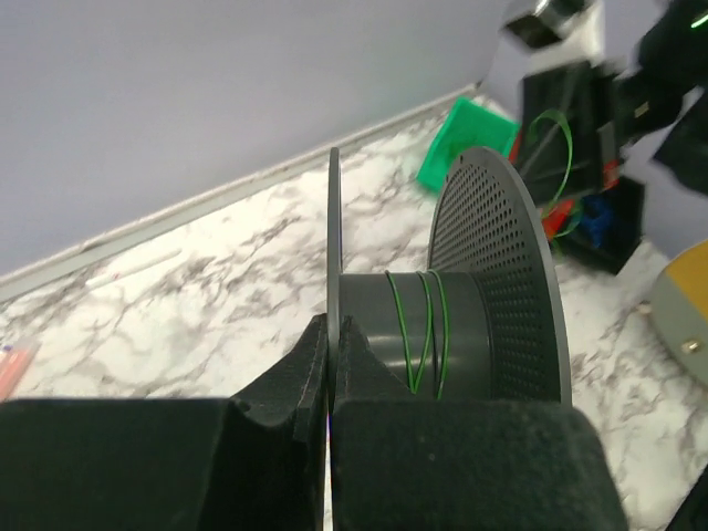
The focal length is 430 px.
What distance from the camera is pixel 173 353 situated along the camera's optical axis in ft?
1.76

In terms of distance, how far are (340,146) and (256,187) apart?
0.18m

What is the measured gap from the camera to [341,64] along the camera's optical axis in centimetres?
64.3

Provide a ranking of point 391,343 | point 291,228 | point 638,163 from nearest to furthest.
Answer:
1. point 391,343
2. point 291,228
3. point 638,163

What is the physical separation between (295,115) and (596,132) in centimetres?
46.1

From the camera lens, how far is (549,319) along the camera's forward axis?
0.13 meters

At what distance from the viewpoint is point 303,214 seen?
680 mm

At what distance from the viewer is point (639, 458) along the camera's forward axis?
0.58m

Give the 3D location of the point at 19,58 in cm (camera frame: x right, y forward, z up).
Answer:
(-30.0, 38.0, 18.8)

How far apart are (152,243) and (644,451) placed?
74.1 cm

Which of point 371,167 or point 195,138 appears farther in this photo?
point 371,167

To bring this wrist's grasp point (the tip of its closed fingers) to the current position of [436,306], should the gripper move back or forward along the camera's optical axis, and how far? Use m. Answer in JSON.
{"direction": "forward", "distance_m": 0.030}

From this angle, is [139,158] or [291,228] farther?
[291,228]

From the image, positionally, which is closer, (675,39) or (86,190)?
(675,39)

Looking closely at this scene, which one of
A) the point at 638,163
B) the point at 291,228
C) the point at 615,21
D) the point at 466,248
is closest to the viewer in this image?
the point at 466,248

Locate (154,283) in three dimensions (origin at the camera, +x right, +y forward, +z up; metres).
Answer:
(-0.272, 0.578, -0.017)

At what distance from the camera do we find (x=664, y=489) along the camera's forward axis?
568 millimetres

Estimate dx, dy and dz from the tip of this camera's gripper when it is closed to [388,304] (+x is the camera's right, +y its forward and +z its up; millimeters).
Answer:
(19, 26, 5)

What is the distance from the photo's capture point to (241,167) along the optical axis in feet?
2.24

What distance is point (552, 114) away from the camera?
1.083 feet

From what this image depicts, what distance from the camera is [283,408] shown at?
73 mm

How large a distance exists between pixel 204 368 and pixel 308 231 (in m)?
0.25

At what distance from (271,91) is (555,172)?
0.41m

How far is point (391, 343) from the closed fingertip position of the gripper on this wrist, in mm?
31

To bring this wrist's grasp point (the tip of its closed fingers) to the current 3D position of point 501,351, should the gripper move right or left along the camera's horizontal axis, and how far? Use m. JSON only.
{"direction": "right", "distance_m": 0.062}

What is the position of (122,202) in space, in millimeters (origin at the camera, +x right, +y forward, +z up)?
(-321, 587, 93)

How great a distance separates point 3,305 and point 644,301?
3.080 ft
